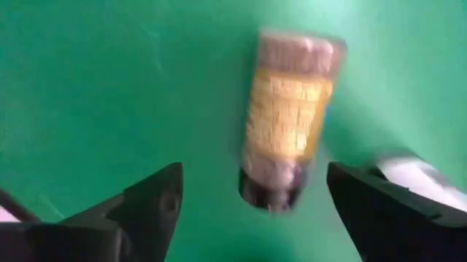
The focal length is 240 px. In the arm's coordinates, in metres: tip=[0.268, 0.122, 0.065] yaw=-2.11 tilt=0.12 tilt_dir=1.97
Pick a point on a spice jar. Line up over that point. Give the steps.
Spice jar: pixel (287, 119)
Where the gripper would land: (259, 143)
Gap right in the image ≈ 0.014 m
Gap up in the image ≈ 0.015 m
Image right, in the arm's axes = (cos(yaw), sin(yaw)) = (cos(-2.11), sin(-2.11)) = (-0.513, -0.858)
Image up, in the arm's axes = (-sin(yaw), cos(yaw)) = (0.858, -0.513)
Move = gap right × image right + gap up × image up = 0.014 × (-0.513, -0.858) + 0.015 × (0.858, -0.513) = (0.006, -0.020) m
Target = tip + move = (0.268, 0.122) + (0.006, -0.020) = (0.274, 0.102) m
Distance to move = √(0.006² + (-0.020)²) = 0.021 m
Lined up before the move (within 0.02 m)? 0.021 ≥ 0.02, so no
